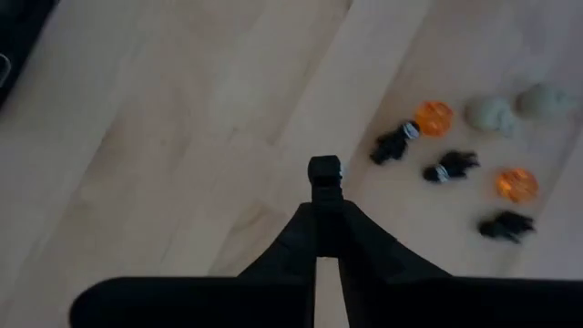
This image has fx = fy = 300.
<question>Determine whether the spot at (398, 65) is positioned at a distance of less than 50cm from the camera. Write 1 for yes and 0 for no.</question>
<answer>1</answer>
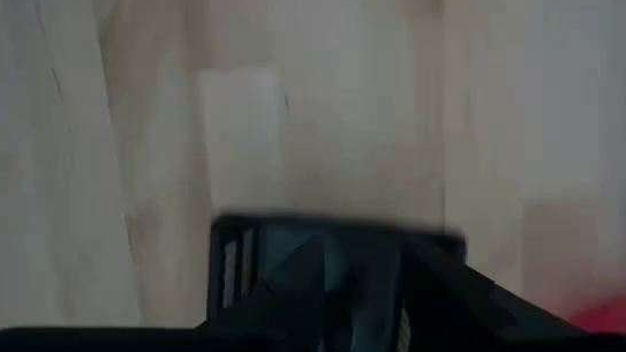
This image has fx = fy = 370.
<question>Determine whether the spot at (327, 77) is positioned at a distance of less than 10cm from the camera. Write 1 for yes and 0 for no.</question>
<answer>0</answer>
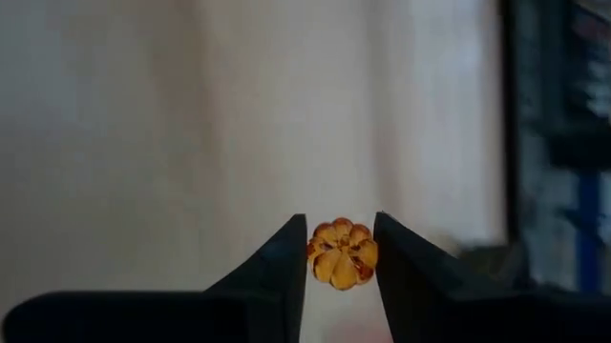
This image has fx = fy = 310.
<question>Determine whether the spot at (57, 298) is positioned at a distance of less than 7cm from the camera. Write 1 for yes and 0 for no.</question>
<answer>1</answer>
